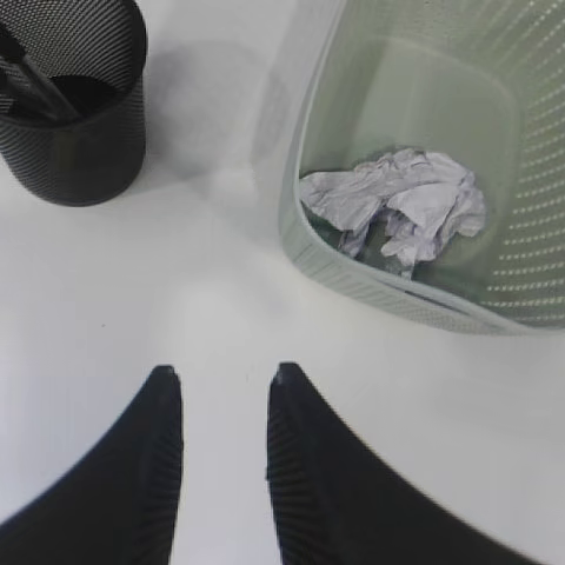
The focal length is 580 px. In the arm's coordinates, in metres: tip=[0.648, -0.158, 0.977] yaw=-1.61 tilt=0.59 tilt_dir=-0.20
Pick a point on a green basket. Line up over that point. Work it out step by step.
Green basket: pixel (491, 82)
Going straight down, the gripper lands at: (177, 360)
Offset right in the picture ≈ 0.199 m
Offset up in the picture ≈ 0.174 m
Picture right, in the arm's axes = (cos(yaw), sin(yaw)) = (cos(-1.61), sin(-1.61)) = (-0.039, -0.999)
Picture up, in the arm's axes = (-sin(yaw), cos(yaw)) = (0.999, -0.039)
Move = offset right × picture right + offset up × picture up = 0.199 × (-0.039, -0.999) + 0.174 × (0.999, -0.039) = (0.166, -0.206) m
Target = tip + move = (0.648, -0.158) + (0.166, -0.206) = (0.814, -0.364) m
Length of the move = √(0.166² + (-0.206)²) = 0.265 m
Lined up before the move (within 0.02 m)? 0.265 ≥ 0.02, so no
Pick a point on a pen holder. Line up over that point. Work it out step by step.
Pen holder: pixel (88, 44)
Going straight down, the gripper lands at: (177, 360)
Offset right in the picture ≈ -0.047 m
Offset up in the picture ≈ 0.160 m
Picture right, in the arm's axes = (cos(yaw), sin(yaw)) = (cos(-1.61), sin(-1.61)) = (-0.039, -0.999)
Picture up, in the arm's axes = (-sin(yaw), cos(yaw)) = (0.999, -0.039)
Move = offset right × picture right + offset up × picture up = -0.047 × (-0.039, -0.999) + 0.160 × (0.999, -0.039) = (0.162, 0.041) m
Target = tip + move = (0.648, -0.158) + (0.162, 0.041) = (0.810, -0.117) m
Length of the move = √(0.162² + 0.041²) = 0.167 m
Lined up before the move (within 0.02 m)? 0.167 ≥ 0.02, so no
